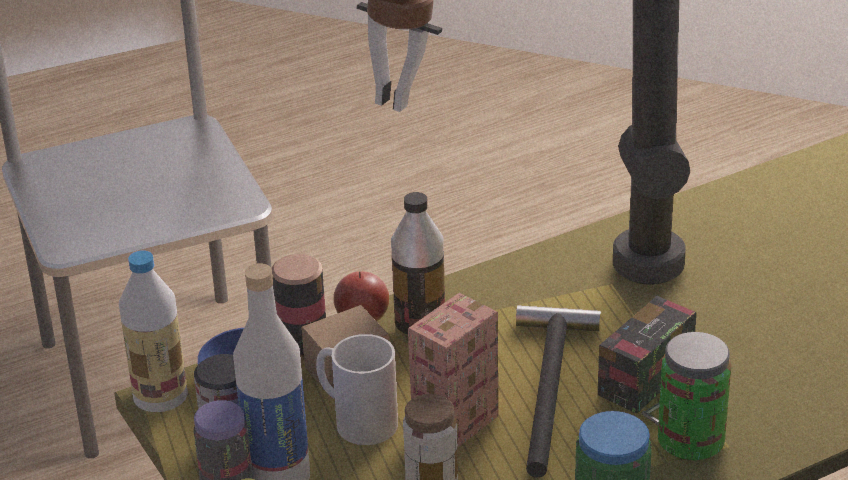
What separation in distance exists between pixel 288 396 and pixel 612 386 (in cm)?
43.2

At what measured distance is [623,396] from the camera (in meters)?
2.23

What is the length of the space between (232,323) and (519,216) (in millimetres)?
736

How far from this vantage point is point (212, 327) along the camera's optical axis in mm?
3813

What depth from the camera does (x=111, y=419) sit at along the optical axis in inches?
140.64

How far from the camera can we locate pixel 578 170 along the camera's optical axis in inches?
168.61

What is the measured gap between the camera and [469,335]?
2112 millimetres

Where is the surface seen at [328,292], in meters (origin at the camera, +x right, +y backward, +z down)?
(-0.208, -3.905, 0.114)

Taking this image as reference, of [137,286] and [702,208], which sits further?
[702,208]

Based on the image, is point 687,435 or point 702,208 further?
point 702,208

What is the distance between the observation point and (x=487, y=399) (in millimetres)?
2198

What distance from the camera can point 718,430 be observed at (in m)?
2.13

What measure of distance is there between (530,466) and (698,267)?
49.3cm

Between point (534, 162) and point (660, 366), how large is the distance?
211.1 centimetres

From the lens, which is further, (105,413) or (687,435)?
(105,413)

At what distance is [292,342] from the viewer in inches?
80.28

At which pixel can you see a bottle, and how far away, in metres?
(416, 265), 2.283 metres

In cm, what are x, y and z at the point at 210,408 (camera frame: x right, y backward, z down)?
(-24.5, -206.0, 19.3)
